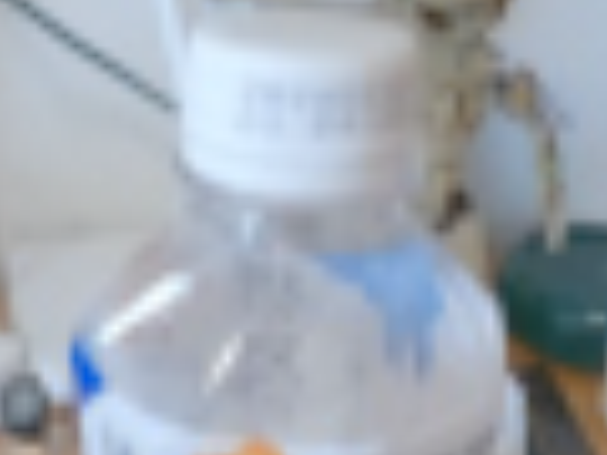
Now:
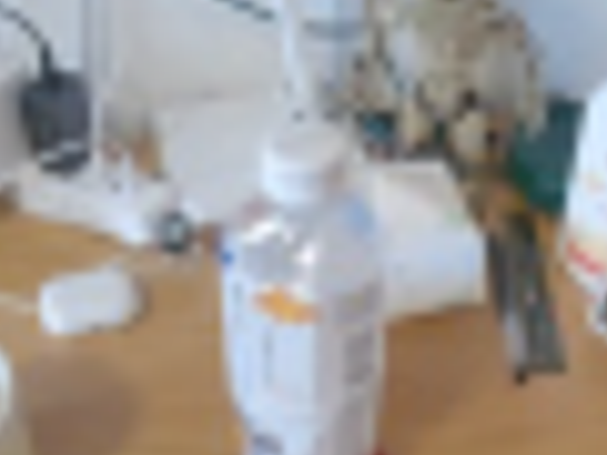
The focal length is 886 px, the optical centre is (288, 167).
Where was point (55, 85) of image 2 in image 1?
out of view
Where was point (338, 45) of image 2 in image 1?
hidden
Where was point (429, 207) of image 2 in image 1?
hidden
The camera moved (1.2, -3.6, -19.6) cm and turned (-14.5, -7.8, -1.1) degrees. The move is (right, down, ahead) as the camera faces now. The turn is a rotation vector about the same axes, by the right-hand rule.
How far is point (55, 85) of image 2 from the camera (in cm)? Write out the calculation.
Match in image 1: out of view, so can't triangulate
Depth ≈ 57.1 cm
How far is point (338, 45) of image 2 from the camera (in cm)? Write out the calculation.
Match in image 1: hidden, so can't triangulate
Depth ≈ 64.3 cm
